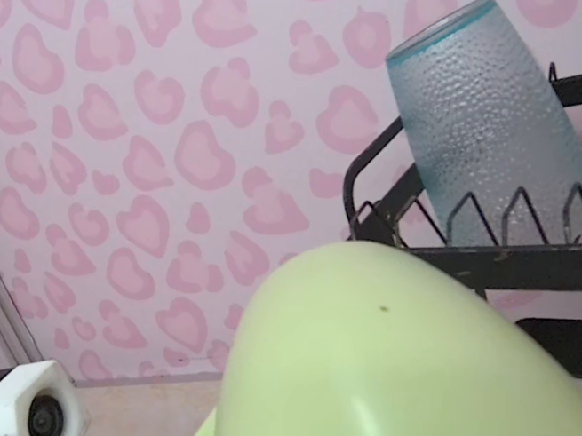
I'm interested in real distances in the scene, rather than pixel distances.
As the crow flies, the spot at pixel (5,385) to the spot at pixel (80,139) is 51.3 cm.
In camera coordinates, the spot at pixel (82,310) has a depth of 78.0 cm.
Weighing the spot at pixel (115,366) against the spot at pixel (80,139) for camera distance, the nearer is the spot at pixel (80,139).
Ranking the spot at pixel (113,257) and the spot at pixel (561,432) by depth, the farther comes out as the spot at pixel (113,257).
